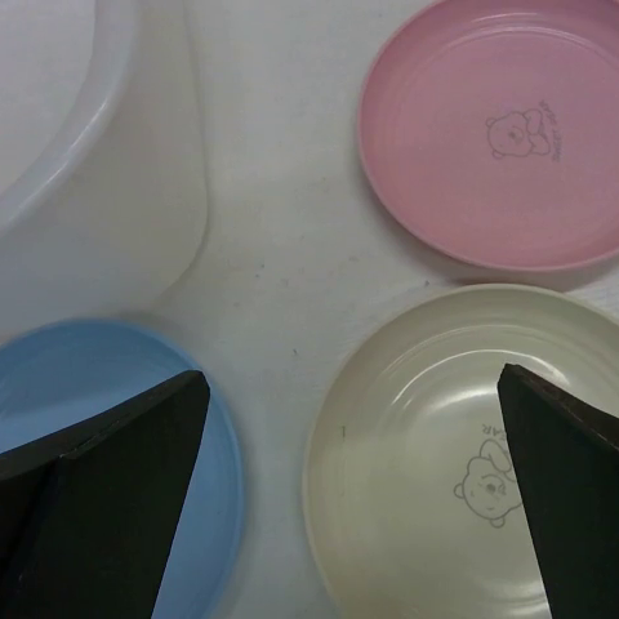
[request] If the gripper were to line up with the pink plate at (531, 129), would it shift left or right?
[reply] right
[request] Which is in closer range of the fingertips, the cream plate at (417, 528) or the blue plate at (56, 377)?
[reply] cream plate
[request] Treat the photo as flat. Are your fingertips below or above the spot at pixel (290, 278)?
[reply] below
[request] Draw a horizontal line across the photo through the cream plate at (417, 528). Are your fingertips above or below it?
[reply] above
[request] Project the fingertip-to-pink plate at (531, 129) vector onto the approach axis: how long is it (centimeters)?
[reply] 21.4
